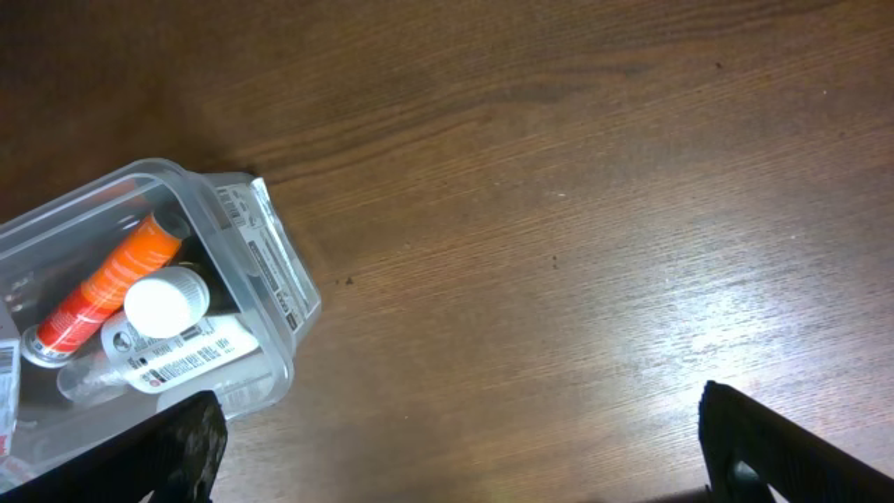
The separation between the fingertips and the container at pixel <45, 259> measures 0.37m.
